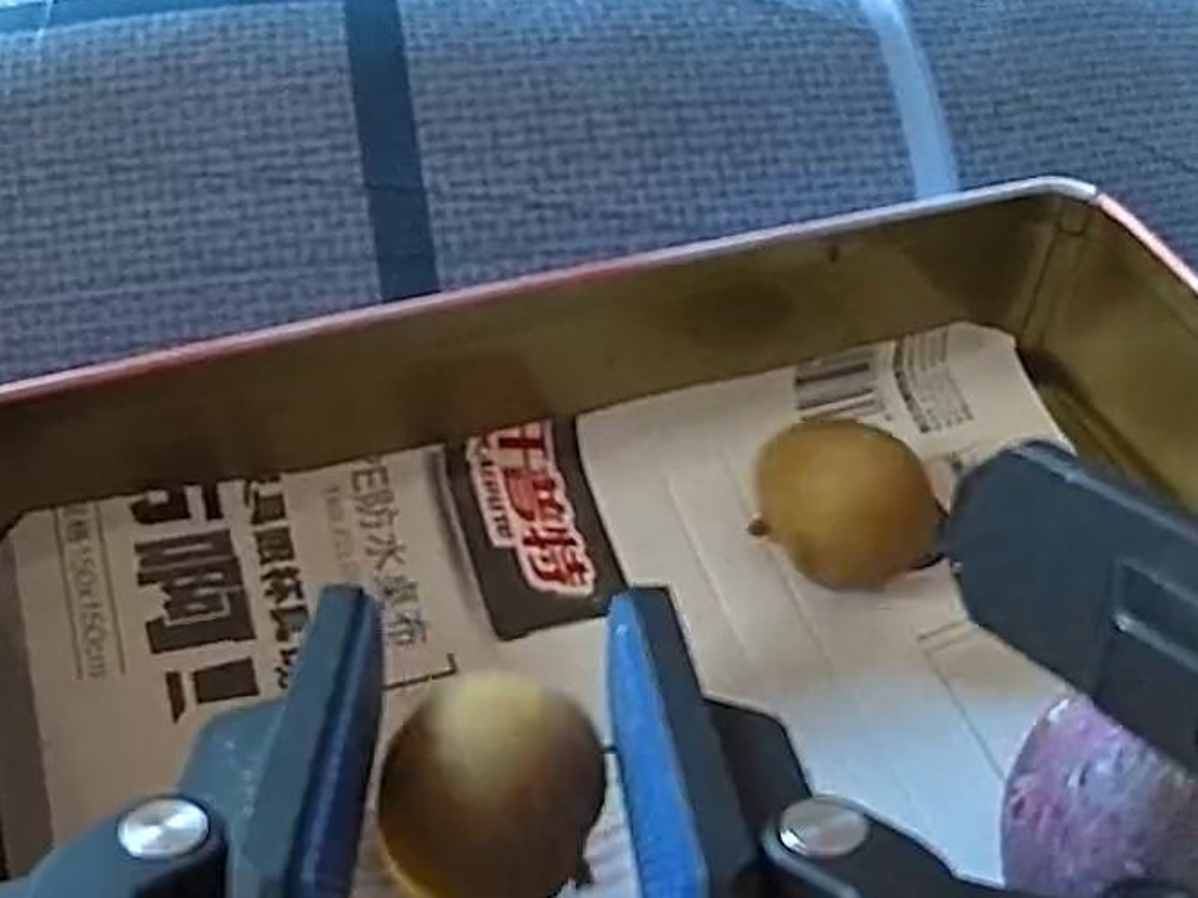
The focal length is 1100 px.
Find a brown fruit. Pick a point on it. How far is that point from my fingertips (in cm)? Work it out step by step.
Where the fingertips would meet: pixel (483, 631), depth ≈ 13.1 cm
Brown fruit: pixel (842, 497), depth ≈ 16.4 cm
Ahead = object depth - fingertip depth = 16.4 - 13.1 = 3.3 cm
Right of the fingertips ≈ 5.6 cm
Down from the fingertips ≈ -1.1 cm
Distance = √(ahead² + right² + down²) = √(3.3² + 5.6² + (-1.1)²) = 6.6 cm
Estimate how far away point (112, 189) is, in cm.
19.1
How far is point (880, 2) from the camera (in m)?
0.213
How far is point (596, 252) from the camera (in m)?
0.200
